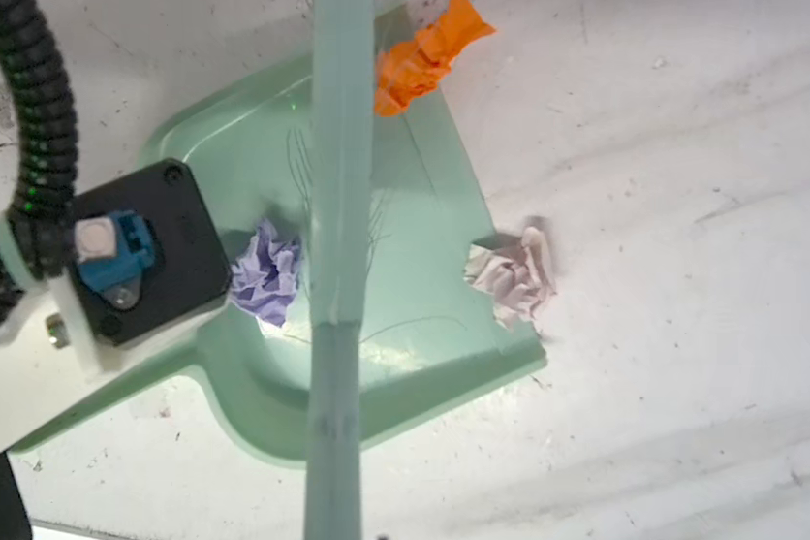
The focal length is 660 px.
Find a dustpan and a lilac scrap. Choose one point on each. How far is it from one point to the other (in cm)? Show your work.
Dustpan: at (443, 352), depth ≈ 27.1 cm
Lilac scrap: at (268, 268), depth ≈ 26.6 cm
Difference in the image plane ≈ 7.9 cm
Depth difference = 27.1 − 26.6 = 0.5 cm
Distance = √(difference in the image plane² + depth difference²) = √(7.9² + 0.5²) = 7.9 cm
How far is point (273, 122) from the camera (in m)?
0.263
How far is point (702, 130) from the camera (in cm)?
24.0
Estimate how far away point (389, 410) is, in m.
0.277
